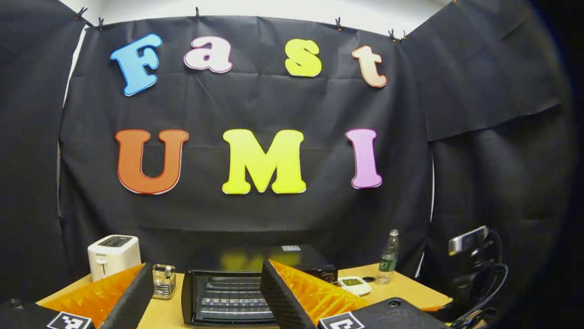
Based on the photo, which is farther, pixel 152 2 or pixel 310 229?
pixel 152 2

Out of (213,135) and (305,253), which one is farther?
(213,135)

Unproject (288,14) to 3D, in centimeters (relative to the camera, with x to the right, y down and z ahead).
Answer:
(5.7, -95.1, 116.7)

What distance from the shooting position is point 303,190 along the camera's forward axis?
0.95m

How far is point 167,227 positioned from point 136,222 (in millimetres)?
129

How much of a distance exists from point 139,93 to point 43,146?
489 millimetres

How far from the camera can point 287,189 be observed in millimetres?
930

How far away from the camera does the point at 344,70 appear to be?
3.615 feet

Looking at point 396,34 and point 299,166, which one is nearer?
point 299,166

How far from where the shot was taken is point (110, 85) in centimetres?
80.3

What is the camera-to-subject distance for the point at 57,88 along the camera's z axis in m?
0.61

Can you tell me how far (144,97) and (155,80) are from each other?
101 millimetres

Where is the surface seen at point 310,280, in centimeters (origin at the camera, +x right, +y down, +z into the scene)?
(1.5, 7.1, 12.3)

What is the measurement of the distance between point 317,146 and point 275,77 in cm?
38.9

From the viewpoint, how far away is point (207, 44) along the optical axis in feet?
3.15

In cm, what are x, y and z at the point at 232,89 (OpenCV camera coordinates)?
(-23.6, -36.1, 96.6)

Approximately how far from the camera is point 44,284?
1.522ft

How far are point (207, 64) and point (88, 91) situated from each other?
55.8 cm

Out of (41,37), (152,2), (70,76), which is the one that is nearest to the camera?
(41,37)

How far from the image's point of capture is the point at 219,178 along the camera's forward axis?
87.4 centimetres

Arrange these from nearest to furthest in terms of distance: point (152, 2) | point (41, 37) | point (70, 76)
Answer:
point (41, 37) < point (70, 76) < point (152, 2)

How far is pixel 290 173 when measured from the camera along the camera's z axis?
0.94 metres

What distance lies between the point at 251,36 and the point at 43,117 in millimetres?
1027
